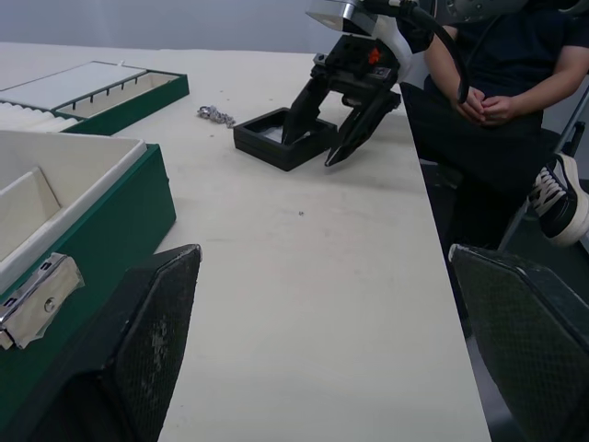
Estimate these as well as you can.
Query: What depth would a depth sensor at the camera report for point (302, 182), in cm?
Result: 29.2 cm
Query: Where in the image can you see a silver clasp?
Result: (37, 288)
